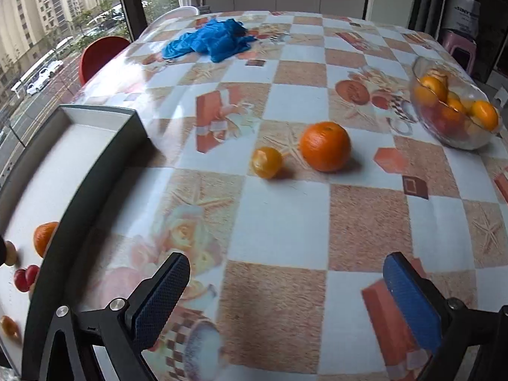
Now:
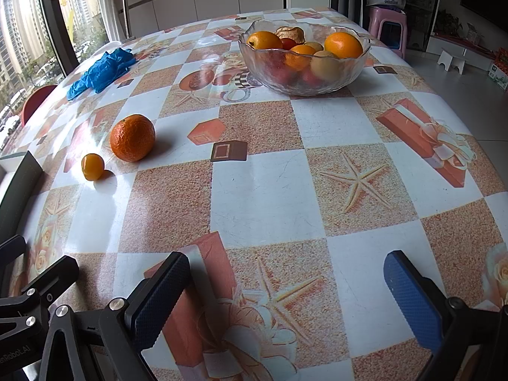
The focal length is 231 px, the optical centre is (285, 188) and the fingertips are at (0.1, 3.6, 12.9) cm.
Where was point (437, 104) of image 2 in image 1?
out of view
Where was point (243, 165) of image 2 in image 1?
[427, 204]
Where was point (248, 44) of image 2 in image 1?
[426, 87]
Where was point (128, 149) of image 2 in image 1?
[328, 159]
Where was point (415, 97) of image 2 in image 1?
out of view
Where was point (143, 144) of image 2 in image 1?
[345, 158]
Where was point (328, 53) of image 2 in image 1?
[480, 120]
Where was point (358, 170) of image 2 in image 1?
[488, 223]
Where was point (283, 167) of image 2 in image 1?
[452, 212]
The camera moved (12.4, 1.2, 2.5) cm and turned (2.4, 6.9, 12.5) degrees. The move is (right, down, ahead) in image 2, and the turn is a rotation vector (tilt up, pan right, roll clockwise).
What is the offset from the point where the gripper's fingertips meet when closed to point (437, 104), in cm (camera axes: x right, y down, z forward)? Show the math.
In image 1: out of view, so can't triangulate
Depth by eye ≈ 18.9 cm
Right of the camera ≈ 15.6 cm
Down from the camera ≈ -8.7 cm
Offset = (right, down, depth) − fingertips = (15.6, -8.7, 18.9) − (0.1, 3.6, 12.9) = (15.5, -12.3, 6.0) cm
Is that point where the fingertips would close? no
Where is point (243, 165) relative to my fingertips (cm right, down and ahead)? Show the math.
In image 1: (427, 204)
Lens distortion: too large to triangulate
Depth by eye ≈ 15.0 cm
Right of the camera = (x − centre x) × depth / focal length = (243 − 285) × 15.0 / 231 = -2.7 cm
Down from the camera = (y − centre y) × depth / focal length = (165 − 188) × 15.0 / 231 = -1.5 cm
Offset = (right, down, depth) − fingertips = (-2.7, -1.5, 15.0) − (0.1, 3.6, 12.9) = (-2.8, -5.1, 2.1) cm
Is that point where the fingertips would close? no
